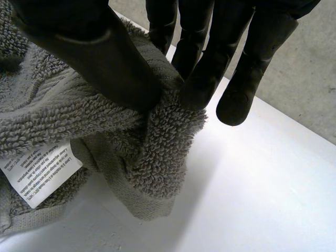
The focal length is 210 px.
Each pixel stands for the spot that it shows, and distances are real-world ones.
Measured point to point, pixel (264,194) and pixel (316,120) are 0.33 m apart.
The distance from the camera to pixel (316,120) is 0.53 m.
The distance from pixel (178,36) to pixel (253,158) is 0.44 m.
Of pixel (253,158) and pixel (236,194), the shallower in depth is pixel (236,194).
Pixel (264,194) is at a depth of 0.33 m.
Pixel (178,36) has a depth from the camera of 0.63 m.
